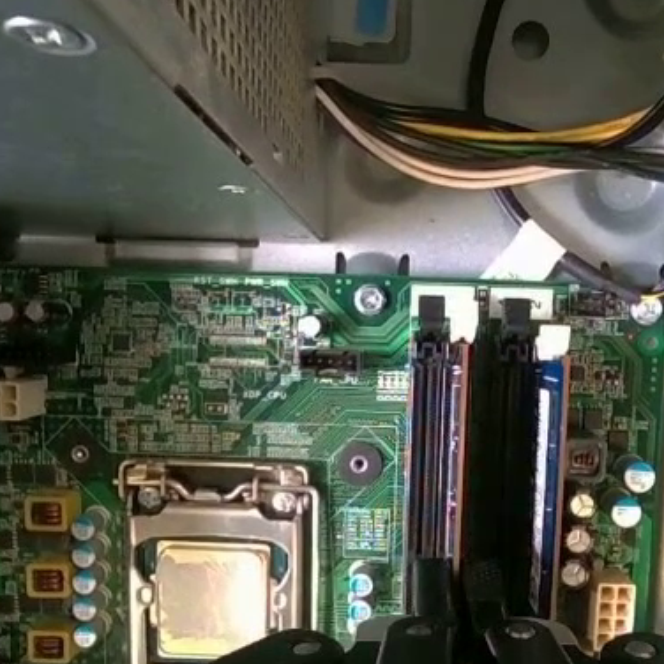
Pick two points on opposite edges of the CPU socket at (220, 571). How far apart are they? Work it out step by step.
Physical size ≈ 5.0 cm
Endpoints: (129, 577), (316, 566)
Apparent size = √((316 − 129)² + (577 − 566)²) = 187 px
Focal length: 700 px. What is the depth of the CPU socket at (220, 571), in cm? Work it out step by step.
Distance = focal length × physical size ÷ apparent size = 700 × 5.0 ÷ 187 = 18.7 cm
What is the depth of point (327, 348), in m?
0.181
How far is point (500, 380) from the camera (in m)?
0.170
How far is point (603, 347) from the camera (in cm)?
18.4
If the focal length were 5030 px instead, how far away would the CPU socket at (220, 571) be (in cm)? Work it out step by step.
Distance = focal length × physical size ÷ apparent size = 5030 × 5.0 ÷ 187 = 134.5 cm
